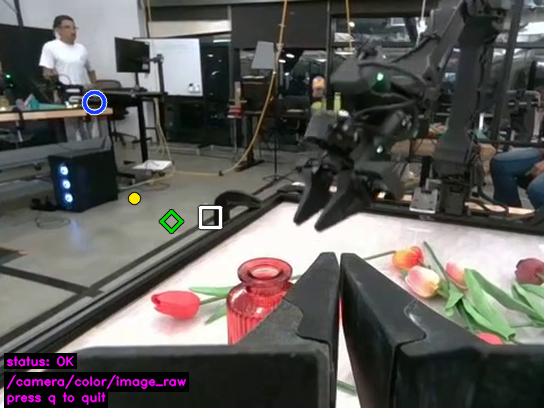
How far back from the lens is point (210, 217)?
3.17 m
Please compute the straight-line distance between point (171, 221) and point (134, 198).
0.77 m
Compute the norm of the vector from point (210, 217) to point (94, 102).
1.71 m
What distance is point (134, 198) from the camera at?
3.64 m
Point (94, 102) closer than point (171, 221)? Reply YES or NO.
NO
